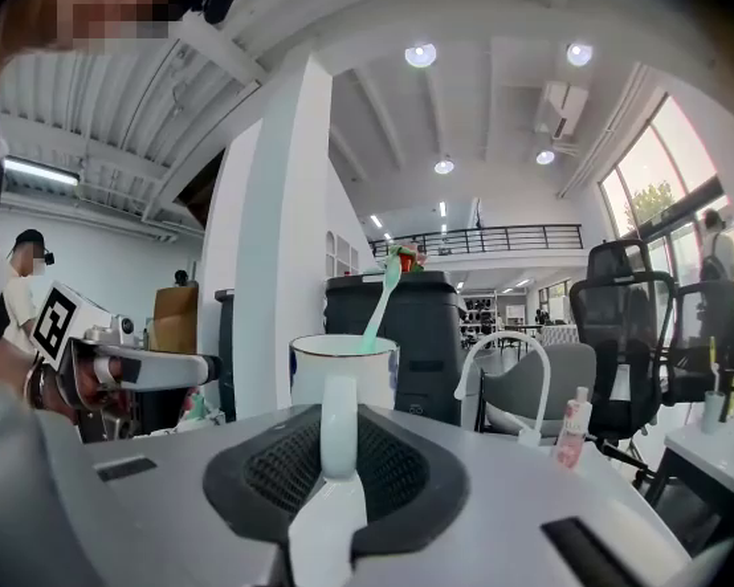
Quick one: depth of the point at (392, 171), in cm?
545.1 cm.
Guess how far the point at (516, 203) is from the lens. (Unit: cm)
488.9 cm.
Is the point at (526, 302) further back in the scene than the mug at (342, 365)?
Yes.
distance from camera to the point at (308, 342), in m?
0.139 m.
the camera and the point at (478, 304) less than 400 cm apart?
No.
